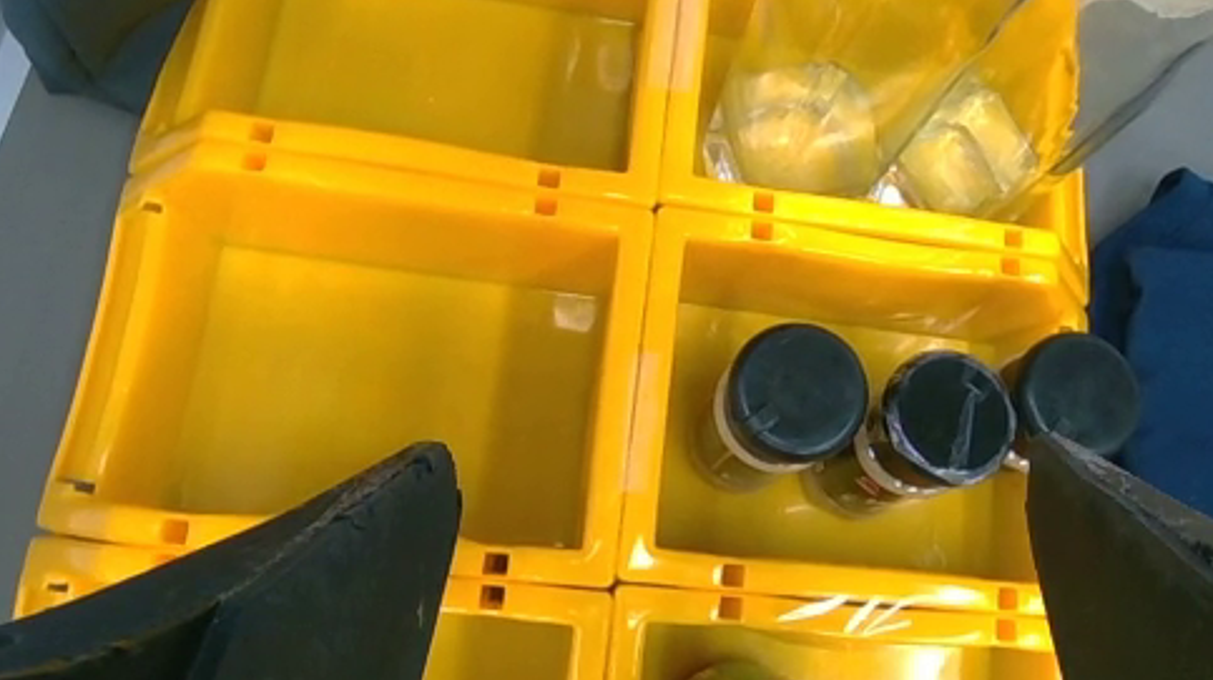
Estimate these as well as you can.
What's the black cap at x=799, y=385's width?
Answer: Something like 1.6 inches.
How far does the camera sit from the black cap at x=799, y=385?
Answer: Around 11.1 inches.
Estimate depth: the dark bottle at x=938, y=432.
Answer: Approximately 11.2 inches.
